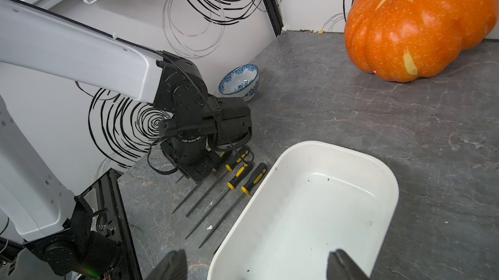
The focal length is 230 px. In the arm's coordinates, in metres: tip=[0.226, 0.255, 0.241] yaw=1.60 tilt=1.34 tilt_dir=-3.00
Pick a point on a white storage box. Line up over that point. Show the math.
White storage box: at (322, 203)
Going straight down, the gripper lands: below the image
Offset right in the image: about 0.003 m
Offset up in the image: about 0.152 m
Image right, in the arm's axes = (cos(yaw), sin(yaw)) = (cos(1.60), sin(1.60)) = (-0.029, 1.000)
Image up, in the arm's axes = (-sin(yaw), cos(yaw)) = (-1.000, -0.029)
Move = offset right * image right + offset up * image up = 0.003 * (-0.029, 1.000) + 0.152 * (-1.000, -0.029) = (-0.152, -0.001) m
Goal = tip + move = (0.226, 0.255) + (-0.152, -0.001) = (0.074, 0.254) m
Distance to move = sqrt((-0.152)^2 + (-0.001)^2) = 0.152 m
Already lined up (within 0.02 m)? 0.152 >= 0.02, so no
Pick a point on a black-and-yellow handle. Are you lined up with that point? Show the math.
Black-and-yellow handle: at (252, 179)
Going straight down, the gripper lands: below the image
Offset right in the image: about -0.107 m
Offset up in the image: about 0.218 m
Image right, in the arm's axes = (cos(yaw), sin(yaw)) = (cos(1.60), sin(1.60)) = (-0.029, 1.000)
Image up, in the arm's axes = (-sin(yaw), cos(yaw)) = (-1.000, -0.029)
Move = offset right * image right + offset up * image up = -0.107 * (-0.029, 1.000) + 0.218 * (-1.000, -0.029) = (-0.215, -0.113) m
Goal = tip + move = (0.226, 0.255) + (-0.215, -0.113) = (0.011, 0.142) m
Distance to move = sqrt((-0.215)^2 + (-0.113)^2) = 0.243 m
Lined up (within 0.02 m)? 0.243 >= 0.02, so no
